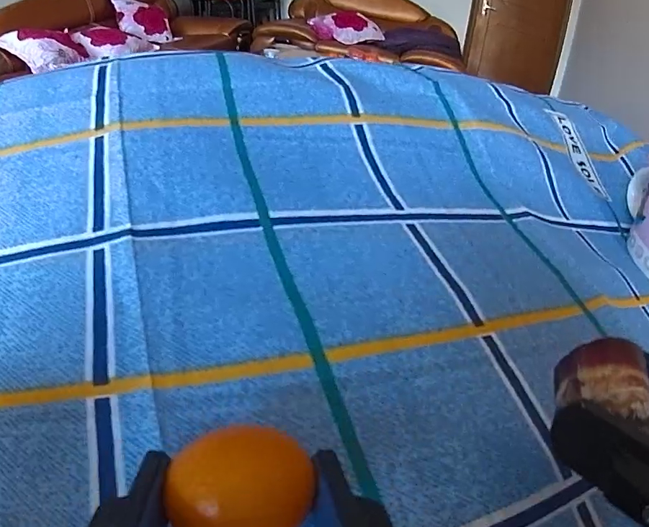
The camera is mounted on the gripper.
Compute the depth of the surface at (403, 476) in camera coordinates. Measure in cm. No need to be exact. 13
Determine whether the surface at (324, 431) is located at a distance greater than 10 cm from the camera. Yes
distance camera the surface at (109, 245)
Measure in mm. 178
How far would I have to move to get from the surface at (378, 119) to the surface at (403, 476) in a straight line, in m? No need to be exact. 0.22
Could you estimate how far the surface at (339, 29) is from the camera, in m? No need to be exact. 2.88
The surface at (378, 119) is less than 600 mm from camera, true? Yes
